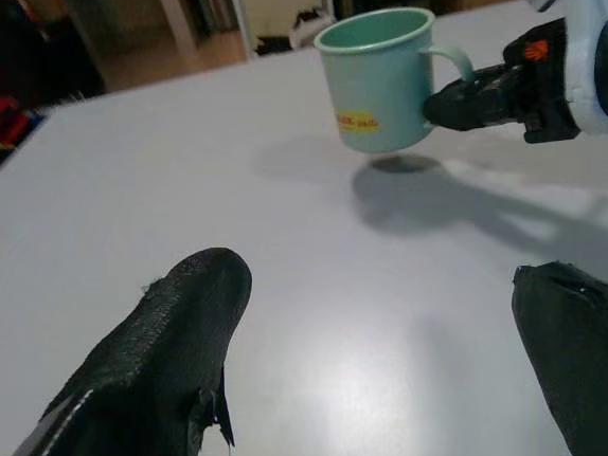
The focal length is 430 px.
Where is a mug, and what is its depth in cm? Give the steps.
Location: (376, 77)
Endpoints: (331, 96), (466, 58)
Span in the image = sqrt((466 - 331)**2 + (96 - 58)**2) = 140 px
True span ~ 9.8 cm
Depth = focal length * true span / span in the image = 430 * 9.8 / 140 = 30.1 cm
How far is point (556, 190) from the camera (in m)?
0.296
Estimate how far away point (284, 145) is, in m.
0.405
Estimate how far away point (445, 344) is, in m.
0.222
